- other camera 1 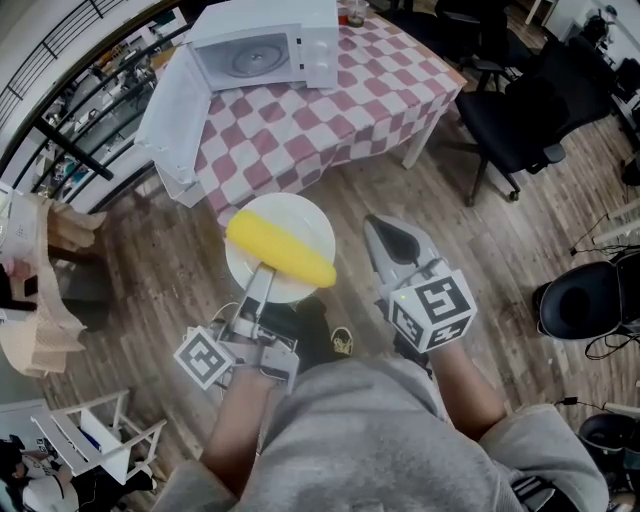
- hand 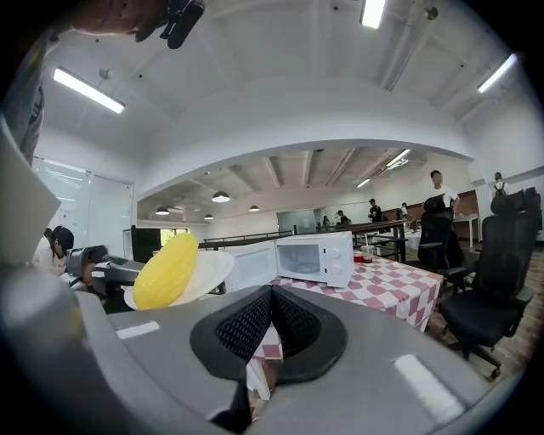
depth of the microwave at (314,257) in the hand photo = 0.7 m
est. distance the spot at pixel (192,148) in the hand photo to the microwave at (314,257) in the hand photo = 2.3 m
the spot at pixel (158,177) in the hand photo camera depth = 1.9 m
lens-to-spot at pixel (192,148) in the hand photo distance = 1.8 m
